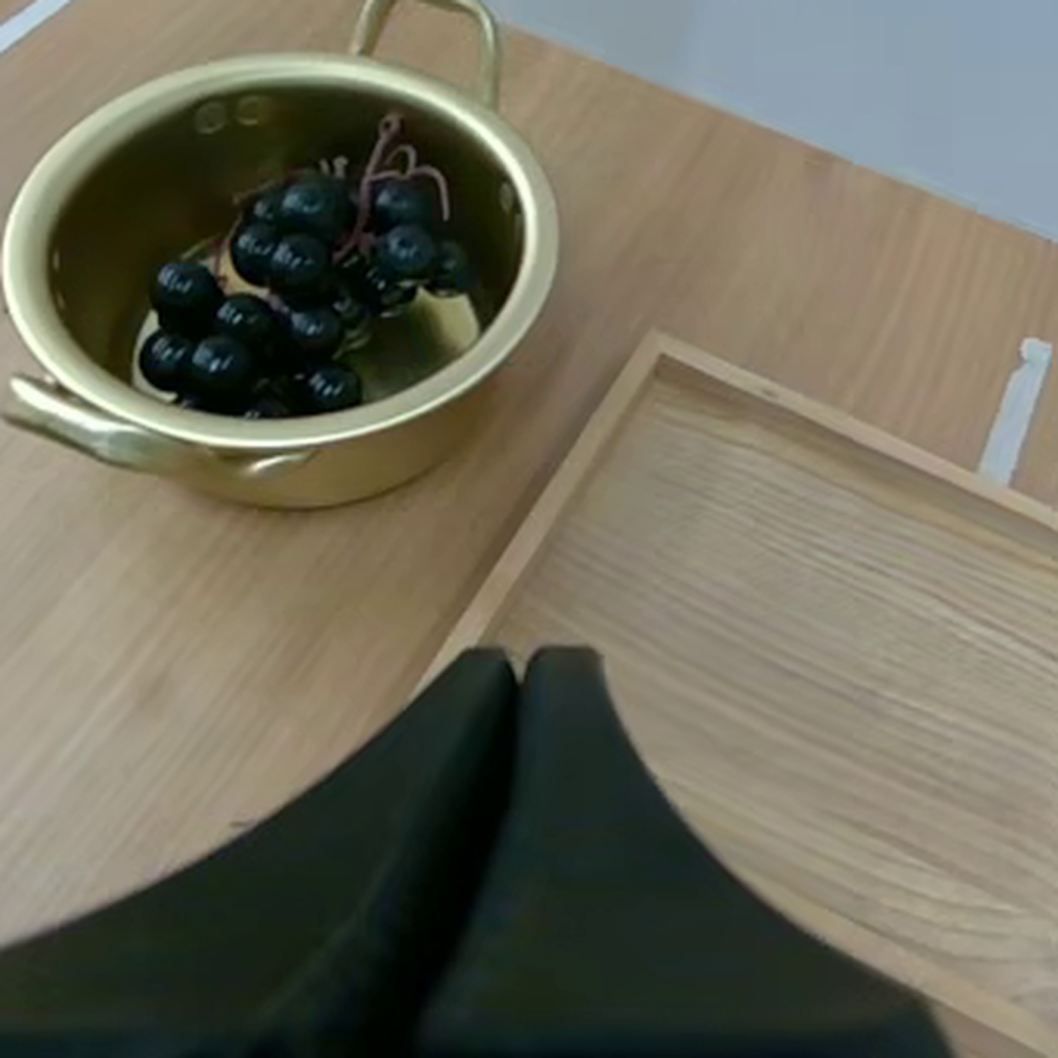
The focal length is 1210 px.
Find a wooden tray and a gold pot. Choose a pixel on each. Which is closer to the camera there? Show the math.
Wooden tray: at (1050, 774), depth ≈ 35.6 cm
Gold pot: at (141, 184), depth ≈ 40.0 cm
Compare the depths: 35.6 < 40.0
Answer: wooden tray
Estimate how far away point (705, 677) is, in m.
0.362
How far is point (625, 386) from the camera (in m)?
0.405
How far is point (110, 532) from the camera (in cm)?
37.8
